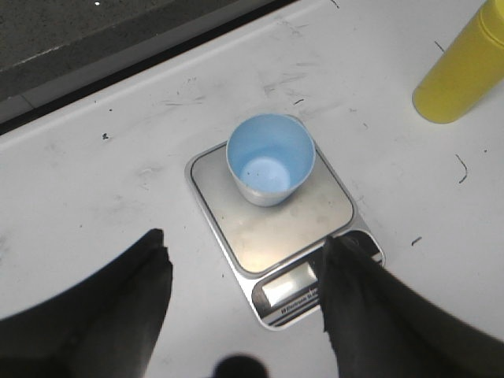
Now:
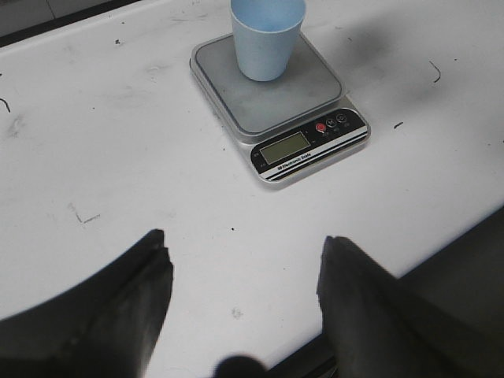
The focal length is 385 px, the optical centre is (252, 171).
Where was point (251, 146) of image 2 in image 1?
[252, 282]
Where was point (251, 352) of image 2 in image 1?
out of view
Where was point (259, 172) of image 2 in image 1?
[261, 316]
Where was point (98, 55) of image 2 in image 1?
[85, 155]
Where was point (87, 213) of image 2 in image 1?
hidden
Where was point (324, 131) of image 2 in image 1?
hidden
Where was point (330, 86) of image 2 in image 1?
[341, 208]
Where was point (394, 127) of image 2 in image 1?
[412, 243]
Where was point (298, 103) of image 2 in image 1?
[305, 232]
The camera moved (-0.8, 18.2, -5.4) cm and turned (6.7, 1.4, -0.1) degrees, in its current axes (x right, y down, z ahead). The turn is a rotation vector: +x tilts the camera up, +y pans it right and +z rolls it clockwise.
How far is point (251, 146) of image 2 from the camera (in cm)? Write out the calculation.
Same point in image 1: (252, 282)
Lens distortion: small
Corrected for the turn = (252, 282) rotated by (-6.7, -1.4, 0.1) degrees = (242, 333)
Disparity in y = 333 − 146 = 187 px
Pixels from centre = 333 − 171 = 162 px
Depth = (focal length × move down − pixels from centre × move ahead) / disparity = (385 × 18.2 − 162 × (-5.4)) / 187 = (7007 − (-874.8)) / 187 = 7881.8 / 187 = 42.1 cm
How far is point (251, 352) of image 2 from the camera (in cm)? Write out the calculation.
Same point in image 1: out of view, so can't triangulate
Depth ≈ 34.1 cm
